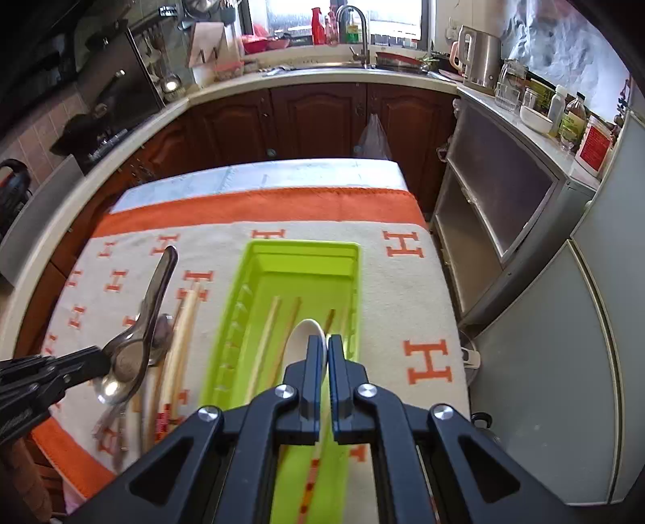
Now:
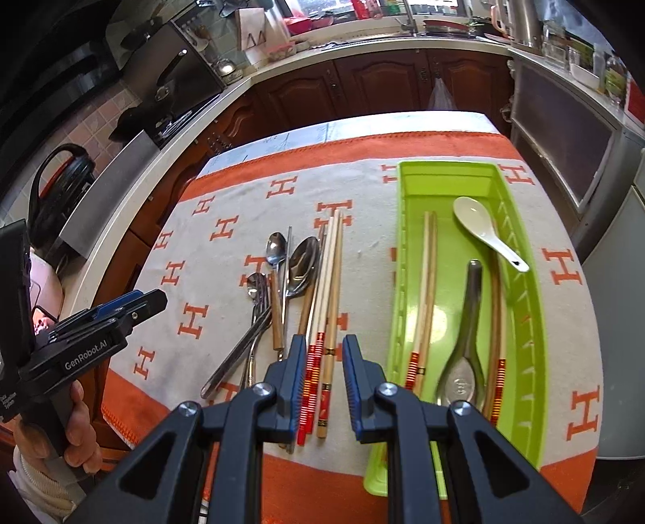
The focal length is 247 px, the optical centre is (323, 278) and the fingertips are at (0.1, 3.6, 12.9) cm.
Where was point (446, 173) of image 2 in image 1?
[301, 252]
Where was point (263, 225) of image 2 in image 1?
[142, 286]
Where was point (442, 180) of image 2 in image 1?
[298, 259]
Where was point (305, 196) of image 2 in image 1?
[179, 260]
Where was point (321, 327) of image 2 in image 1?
[167, 399]
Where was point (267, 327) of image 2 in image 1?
[137, 388]
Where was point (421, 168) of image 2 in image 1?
[273, 247]
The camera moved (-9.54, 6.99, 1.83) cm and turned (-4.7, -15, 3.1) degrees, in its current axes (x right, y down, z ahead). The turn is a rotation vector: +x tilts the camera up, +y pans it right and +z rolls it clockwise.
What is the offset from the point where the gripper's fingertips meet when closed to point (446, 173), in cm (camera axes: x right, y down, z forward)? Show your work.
In image 1: (301, 252)
Lens distortion: too large to triangulate
Depth ≈ 23.3 cm
Right of the camera ≈ 13.7 cm
Down from the camera ≈ -11.7 cm
Offset = (right, down, depth) − fingertips = (13.7, -11.7, 23.3) − (0.1, 3.6, 12.9) = (13.6, -15.3, 10.4) cm
Would closing now pinch that exact spot? no
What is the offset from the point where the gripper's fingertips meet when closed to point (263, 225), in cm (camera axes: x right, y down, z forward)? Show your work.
In image 1: (142, 286)
Lens distortion: too large to triangulate
Depth ≈ 32.5 cm
Right of the camera ≈ -8.1 cm
Down from the camera ≈ -7.2 cm
Offset = (right, down, depth) − fingertips = (-8.1, -7.2, 32.5) − (0.1, 3.6, 12.9) = (-8.2, -10.8, 19.6) cm
Would closing now pinch that exact spot? no
